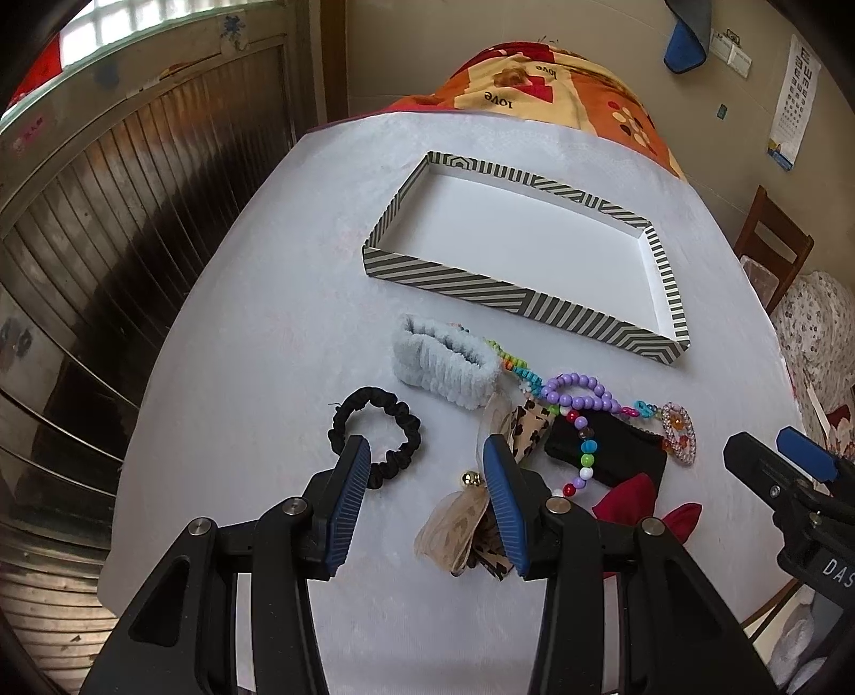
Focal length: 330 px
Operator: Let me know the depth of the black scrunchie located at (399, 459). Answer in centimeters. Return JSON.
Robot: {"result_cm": 20.9}
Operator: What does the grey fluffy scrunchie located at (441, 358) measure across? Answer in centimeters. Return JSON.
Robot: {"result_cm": 4.8}
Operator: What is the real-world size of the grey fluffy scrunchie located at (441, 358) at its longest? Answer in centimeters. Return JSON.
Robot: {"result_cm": 7.4}
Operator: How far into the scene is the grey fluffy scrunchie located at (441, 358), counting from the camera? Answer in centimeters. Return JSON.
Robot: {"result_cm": 21.4}
